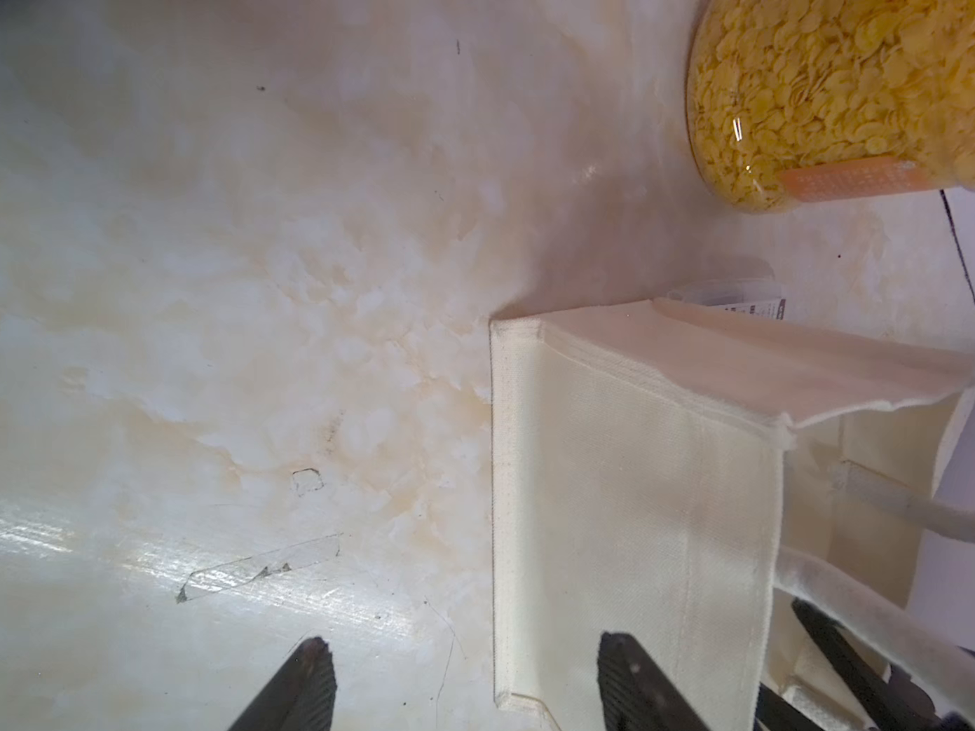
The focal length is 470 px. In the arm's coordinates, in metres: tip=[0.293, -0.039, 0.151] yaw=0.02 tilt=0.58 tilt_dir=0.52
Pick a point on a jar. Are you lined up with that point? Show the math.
Jar: at (841, 97)
Going straight down, the gripper lands at: (307, 467)
Error right in the picture ≈ 0.235 m
Error up in the picture ≈ 0.156 m
Picture right, in the arm's axes = (cos(yaw), sin(yaw)) = (cos(0.02), sin(0.02)) = (1.000, 0.020)
Picture up, in the arm's axes = (-sin(yaw), cos(yaw)) = (-0.020, 1.000)
Move = error right × picture right + error up × picture up = 0.235 × (1.000, 0.020) + 0.156 × (-0.020, 1.000) = (0.232, 0.161) m
New position = tip + move = (0.293, -0.039) + (0.232, 0.161) = (0.525, 0.122) m
Distance to move = √(0.232² + 0.161²) = 0.282 m
Lined up (within 0.02 m)? 0.282 ≥ 0.02, so no
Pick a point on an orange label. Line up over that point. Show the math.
Orange label: at (869, 176)
Going straight down, the gripper lands at: (307, 467)
Error right in the picture ≈ 0.269 m
Error up in the picture ≈ 0.128 m
Picture right, in the arm's axes = (cos(yaw), sin(yaw)) = (cos(0.02), sin(0.02)) = (1.000, 0.020)
Picture up, in the arm's axes = (-sin(yaw), cos(yaw)) = (-0.020, 1.000)
Move = error right × picture right + error up × picture up = 0.269 × (1.000, 0.020) + 0.128 × (-0.020, 1.000) = (0.266, 0.133) m
New position = tip + move = (0.293, -0.039) + (0.266, 0.133) = (0.559, 0.094) m
Distance to move = √(0.266² + 0.133²) = 0.297 m
Lined up already (within 0.02 m)? 0.297 ≥ 0.02, so no
